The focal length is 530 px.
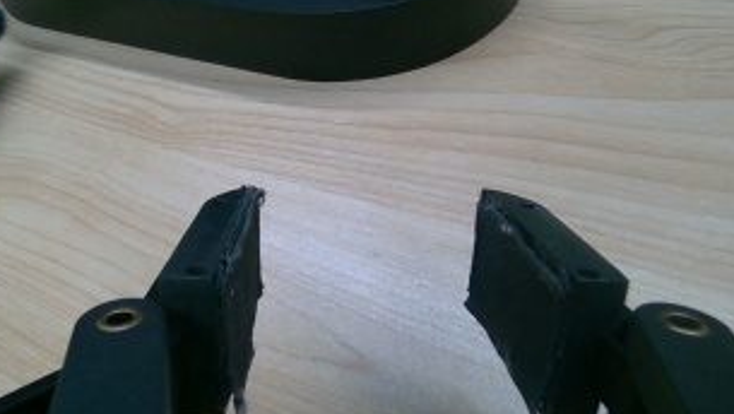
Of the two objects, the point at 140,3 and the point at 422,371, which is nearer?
the point at 422,371

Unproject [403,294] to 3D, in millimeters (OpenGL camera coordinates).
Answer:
(10, -24, -145)

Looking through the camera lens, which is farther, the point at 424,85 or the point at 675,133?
the point at 424,85

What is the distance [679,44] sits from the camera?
197 mm

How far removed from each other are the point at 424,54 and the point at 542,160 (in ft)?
0.201

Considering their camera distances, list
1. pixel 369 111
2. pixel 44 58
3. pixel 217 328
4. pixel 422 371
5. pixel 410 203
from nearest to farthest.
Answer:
pixel 217 328 < pixel 422 371 < pixel 410 203 < pixel 369 111 < pixel 44 58

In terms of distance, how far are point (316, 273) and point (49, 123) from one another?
0.451ft

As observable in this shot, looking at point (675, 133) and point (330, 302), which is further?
point (675, 133)

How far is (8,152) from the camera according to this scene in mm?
197

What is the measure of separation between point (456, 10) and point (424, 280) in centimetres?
10.1

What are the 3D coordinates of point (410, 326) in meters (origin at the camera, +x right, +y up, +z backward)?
(0.011, -0.032, -0.140)

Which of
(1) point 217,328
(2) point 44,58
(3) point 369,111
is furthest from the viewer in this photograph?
(2) point 44,58

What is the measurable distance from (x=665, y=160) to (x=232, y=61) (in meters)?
0.159

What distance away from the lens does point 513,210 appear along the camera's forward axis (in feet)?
0.312

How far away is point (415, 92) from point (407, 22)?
25mm

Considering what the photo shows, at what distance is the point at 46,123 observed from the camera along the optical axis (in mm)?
204

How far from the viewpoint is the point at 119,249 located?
163 millimetres

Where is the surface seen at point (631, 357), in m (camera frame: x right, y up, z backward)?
(0.034, -0.020, -0.071)

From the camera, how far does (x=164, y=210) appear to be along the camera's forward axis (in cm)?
17.1

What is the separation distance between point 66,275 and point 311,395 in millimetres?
90

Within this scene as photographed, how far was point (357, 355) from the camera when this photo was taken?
136mm

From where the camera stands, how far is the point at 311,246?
0.157 metres

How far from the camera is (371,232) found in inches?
6.25
